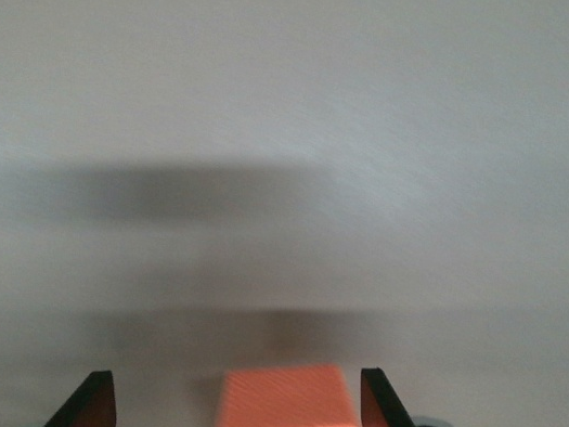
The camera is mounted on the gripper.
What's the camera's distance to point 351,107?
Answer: 21.8 centimetres
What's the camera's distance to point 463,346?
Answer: 23.0 centimetres
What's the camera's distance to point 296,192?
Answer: 22.0 centimetres
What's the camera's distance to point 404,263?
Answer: 22.5 centimetres
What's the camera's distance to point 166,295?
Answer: 22.2 centimetres
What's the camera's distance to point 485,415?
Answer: 23.3 centimetres
